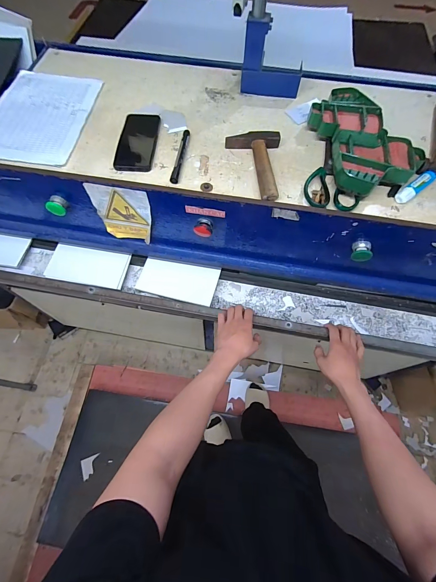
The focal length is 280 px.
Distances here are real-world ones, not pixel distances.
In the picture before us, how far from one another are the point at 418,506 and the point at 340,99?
74.0 cm

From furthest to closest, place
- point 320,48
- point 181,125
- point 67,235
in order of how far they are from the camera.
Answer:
point 320,48 → point 67,235 → point 181,125

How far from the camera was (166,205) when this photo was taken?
565 millimetres

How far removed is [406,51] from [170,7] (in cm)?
123.3

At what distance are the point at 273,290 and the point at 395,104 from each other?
20.68 inches

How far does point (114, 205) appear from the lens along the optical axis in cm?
59.4

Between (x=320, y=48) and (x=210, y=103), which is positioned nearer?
(x=210, y=103)

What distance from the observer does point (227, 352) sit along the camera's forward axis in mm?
571

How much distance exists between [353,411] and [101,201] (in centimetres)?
64.6

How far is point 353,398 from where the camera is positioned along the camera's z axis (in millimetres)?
525

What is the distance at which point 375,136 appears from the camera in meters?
0.564

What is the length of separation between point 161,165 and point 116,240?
0.766 ft

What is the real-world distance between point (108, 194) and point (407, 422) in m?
1.780

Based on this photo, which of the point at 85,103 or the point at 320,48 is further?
the point at 320,48

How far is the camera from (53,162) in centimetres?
56.2

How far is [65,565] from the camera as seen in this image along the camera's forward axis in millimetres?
249

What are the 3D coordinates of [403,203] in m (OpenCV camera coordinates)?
(0.349, -0.164, 0.525)

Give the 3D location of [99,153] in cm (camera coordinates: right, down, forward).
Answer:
(-24.3, -28.1, 57.3)

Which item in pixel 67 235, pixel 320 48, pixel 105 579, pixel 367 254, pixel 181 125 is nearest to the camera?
pixel 105 579

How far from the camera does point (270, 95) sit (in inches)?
26.02

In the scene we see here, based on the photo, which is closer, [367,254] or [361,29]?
[367,254]

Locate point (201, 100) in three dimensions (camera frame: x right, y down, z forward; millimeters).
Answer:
(-40, -448, 658)

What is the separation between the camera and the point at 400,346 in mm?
653
